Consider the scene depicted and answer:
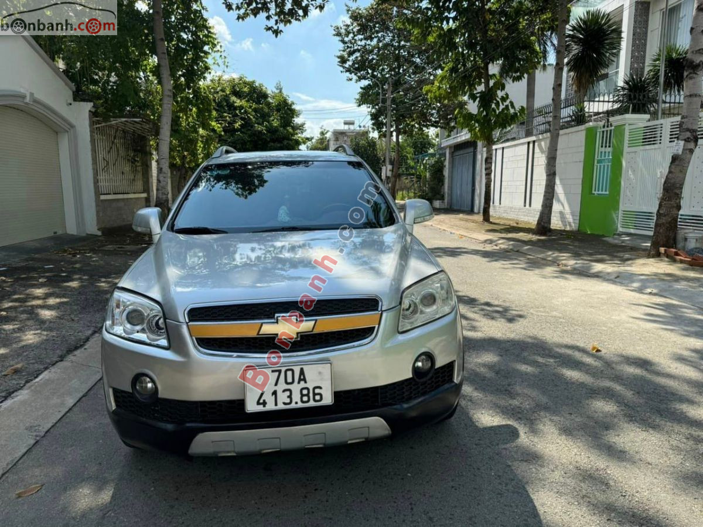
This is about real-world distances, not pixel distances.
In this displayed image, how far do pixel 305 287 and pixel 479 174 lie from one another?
21.4m

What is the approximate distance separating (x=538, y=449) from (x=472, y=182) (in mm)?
22032

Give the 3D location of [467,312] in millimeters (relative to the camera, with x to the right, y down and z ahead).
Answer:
(1238, 527, 5520)

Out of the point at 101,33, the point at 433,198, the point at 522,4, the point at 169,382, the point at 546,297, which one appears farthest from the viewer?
the point at 433,198

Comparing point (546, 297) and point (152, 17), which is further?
point (152, 17)

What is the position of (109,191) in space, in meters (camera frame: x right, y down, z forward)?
(-6.61, -1.96, 14.14)

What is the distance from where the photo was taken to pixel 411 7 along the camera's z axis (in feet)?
51.6

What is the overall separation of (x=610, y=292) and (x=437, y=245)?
5366mm

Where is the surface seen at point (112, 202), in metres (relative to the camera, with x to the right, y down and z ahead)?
(-6.57, -1.67, 14.27)

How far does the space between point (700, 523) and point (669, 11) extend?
18626mm

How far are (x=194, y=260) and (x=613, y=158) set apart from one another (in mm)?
11712

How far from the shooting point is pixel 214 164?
4.09 metres

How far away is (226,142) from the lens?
27031 mm

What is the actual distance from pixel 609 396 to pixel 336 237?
2.09 m

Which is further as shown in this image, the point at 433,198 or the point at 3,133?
the point at 433,198

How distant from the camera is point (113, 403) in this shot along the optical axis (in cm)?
234

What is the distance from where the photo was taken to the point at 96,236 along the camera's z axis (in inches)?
481

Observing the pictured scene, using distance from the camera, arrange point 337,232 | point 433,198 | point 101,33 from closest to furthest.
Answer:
point 337,232 < point 101,33 < point 433,198

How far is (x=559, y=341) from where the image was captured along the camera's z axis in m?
4.54

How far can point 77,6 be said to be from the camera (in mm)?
10578

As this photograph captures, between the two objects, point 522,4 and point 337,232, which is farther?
point 522,4

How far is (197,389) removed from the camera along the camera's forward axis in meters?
2.17

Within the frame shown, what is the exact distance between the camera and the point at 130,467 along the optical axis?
2648 millimetres
